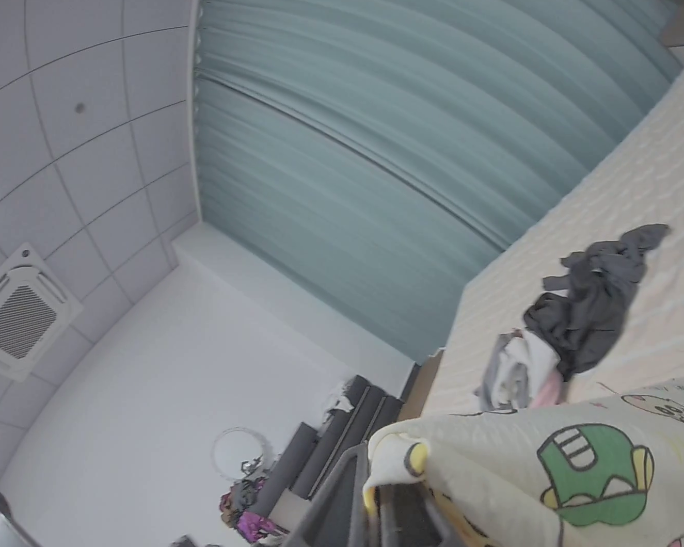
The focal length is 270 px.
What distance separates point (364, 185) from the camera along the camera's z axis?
167.1 cm

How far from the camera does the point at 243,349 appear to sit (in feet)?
8.394

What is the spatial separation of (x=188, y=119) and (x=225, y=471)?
3046mm

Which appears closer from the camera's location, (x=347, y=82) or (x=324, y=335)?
(x=347, y=82)

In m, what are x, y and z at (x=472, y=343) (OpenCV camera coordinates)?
(0.523, 0.274, 0.971)

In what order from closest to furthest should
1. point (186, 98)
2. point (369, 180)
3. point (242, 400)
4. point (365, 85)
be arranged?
point (365, 85) → point (369, 180) → point (186, 98) → point (242, 400)

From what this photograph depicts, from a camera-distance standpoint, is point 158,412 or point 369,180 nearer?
point 369,180

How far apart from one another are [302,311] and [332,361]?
57.7 cm

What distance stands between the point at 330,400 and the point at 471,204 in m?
2.013

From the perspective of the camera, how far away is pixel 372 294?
228.4 centimetres

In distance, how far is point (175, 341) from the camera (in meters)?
2.425

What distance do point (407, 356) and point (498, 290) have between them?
1.760 metres

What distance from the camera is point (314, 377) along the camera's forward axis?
8.405 feet

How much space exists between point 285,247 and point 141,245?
1447mm

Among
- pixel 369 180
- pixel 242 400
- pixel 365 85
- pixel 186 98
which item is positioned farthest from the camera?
pixel 242 400

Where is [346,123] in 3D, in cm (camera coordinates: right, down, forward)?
(1.3, -87.7, 147.3)

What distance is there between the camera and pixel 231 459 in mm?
1930

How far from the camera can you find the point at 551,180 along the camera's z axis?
3.482 ft

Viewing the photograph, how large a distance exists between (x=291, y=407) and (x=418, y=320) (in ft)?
4.765

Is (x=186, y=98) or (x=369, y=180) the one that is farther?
(x=186, y=98)

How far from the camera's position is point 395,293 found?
7.035 ft

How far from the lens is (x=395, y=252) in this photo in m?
1.876

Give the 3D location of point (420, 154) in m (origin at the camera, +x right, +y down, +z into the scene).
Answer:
(0.415, -0.657, 1.372)
